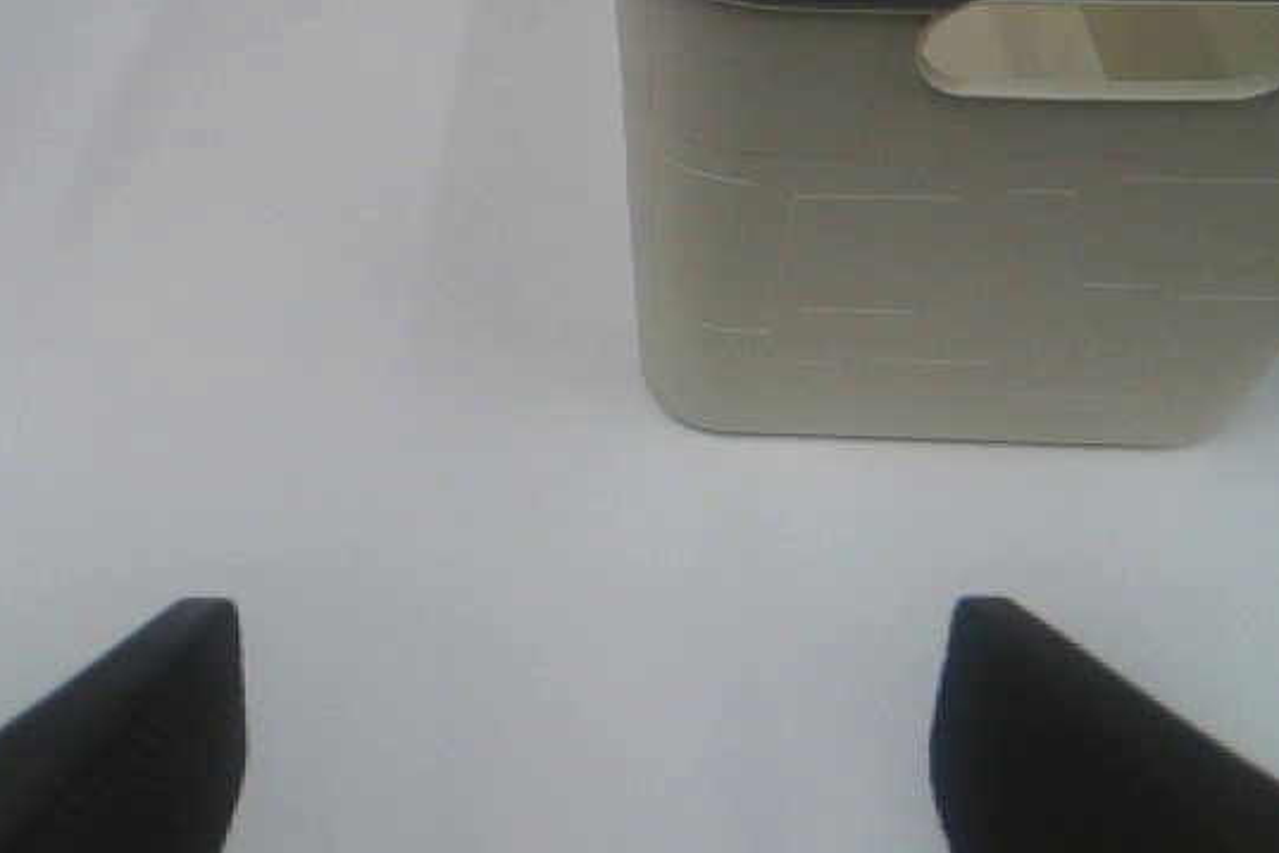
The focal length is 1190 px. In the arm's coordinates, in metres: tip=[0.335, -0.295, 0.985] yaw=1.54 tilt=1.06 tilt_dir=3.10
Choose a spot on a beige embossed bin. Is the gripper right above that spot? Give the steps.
Beige embossed bin: at (899, 272)
Where the gripper would land: below the picture
Error right in the picture ≈ 0.100 m
Error up in the picture ≈ 0.195 m
Picture right, in the arm's axes = (cos(yaw), sin(yaw)) = (cos(1.54), sin(1.54)) = (0.031, 1.000)
Picture up, in the arm's axes = (-sin(yaw), cos(yaw)) = (-1.000, 0.031)
Move = error right × picture right + error up × picture up = 0.100 × (0.031, 1.000) + 0.195 × (-1.000, 0.031) = (-0.192, 0.106) m
New position = tip + move = (0.335, -0.295) + (-0.192, 0.106) = (0.143, -0.189) m
Distance to move = √((-0.192)² + 0.106²) = 0.219 m
Lined up (within 0.02 m)? 0.219 ≥ 0.02, so no
